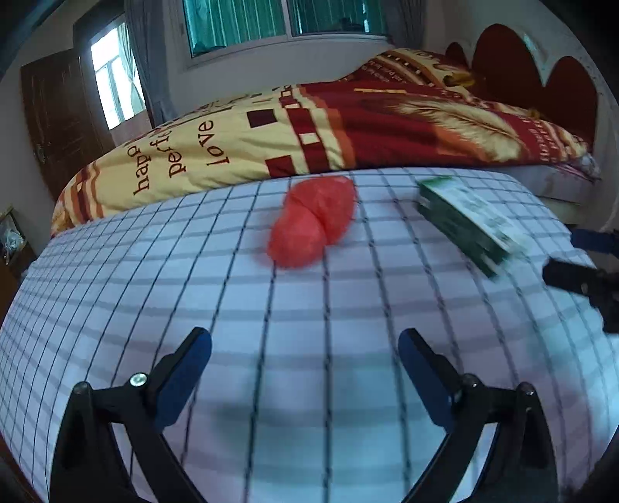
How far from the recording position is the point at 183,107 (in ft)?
4.600

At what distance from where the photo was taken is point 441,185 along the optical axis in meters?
0.213

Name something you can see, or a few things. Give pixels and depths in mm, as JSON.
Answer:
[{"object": "white checked tablecloth", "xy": [271, 329], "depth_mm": 169}, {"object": "crumpled red plastic bag", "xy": [313, 223], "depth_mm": 191}]

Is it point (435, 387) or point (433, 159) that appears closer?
point (435, 387)

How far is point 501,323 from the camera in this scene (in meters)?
0.134

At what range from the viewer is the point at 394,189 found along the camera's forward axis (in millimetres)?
287

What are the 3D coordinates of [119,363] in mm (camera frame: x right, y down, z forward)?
(-163, 89, 149)

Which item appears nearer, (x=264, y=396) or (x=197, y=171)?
(x=264, y=396)

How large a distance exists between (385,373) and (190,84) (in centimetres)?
209.2

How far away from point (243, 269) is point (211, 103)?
172.0 cm

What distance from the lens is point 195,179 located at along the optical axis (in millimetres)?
370

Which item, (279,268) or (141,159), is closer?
(279,268)

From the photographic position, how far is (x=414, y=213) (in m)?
0.246

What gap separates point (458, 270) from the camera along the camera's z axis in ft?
0.587

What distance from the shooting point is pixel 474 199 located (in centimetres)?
18.9

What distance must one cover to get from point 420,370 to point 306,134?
36.3 cm

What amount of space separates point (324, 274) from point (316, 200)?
0.064m

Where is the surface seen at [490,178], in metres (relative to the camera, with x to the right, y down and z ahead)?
(0.329, -0.150, 0.296)
